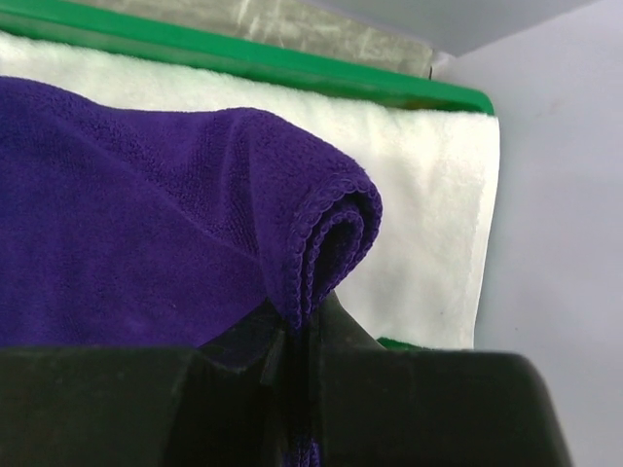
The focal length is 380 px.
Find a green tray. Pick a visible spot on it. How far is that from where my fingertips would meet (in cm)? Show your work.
Where the fingertips would meet: pixel (305, 279), depth ≈ 14.9 cm
Green tray: pixel (51, 19), depth ≈ 17.7 cm
Forward = object depth - fingertip depth = 17.7 - 14.9 = 2.8 cm
Right of the fingertips ≈ -12.0 cm
Down from the fingertips ≈ -11.7 cm
Total distance = √(forward² + right² + down²) = √(2.8² + (-12.0)² + (-11.7)²) = 17.0 cm
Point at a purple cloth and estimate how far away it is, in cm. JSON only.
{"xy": [152, 226], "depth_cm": 16.1}
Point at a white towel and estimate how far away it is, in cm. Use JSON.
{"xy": [431, 162], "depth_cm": 27.1}
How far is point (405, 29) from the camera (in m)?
0.31
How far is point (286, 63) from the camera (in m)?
0.23
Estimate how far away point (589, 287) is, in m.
0.24
